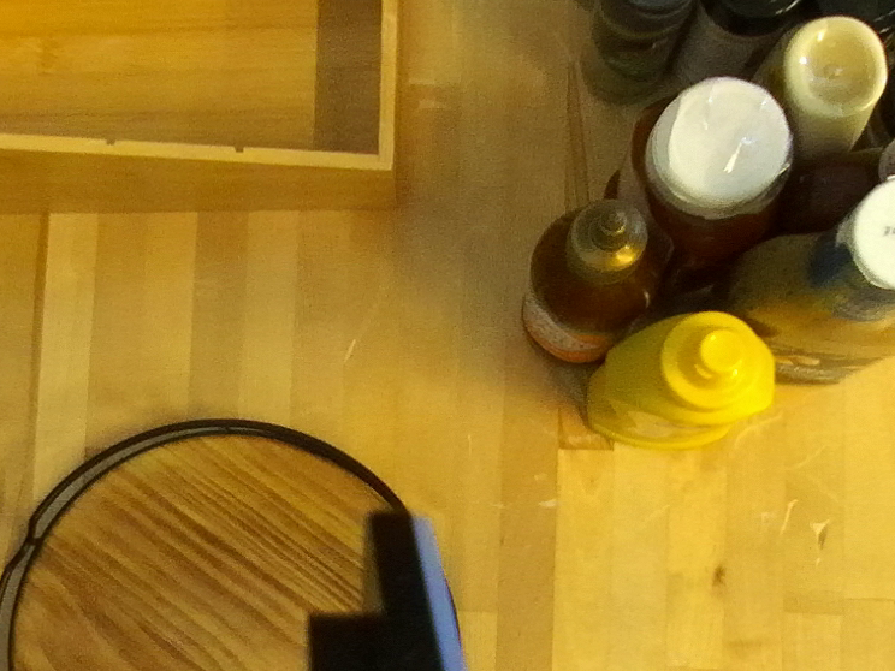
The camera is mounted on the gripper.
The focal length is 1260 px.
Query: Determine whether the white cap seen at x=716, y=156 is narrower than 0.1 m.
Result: Yes.
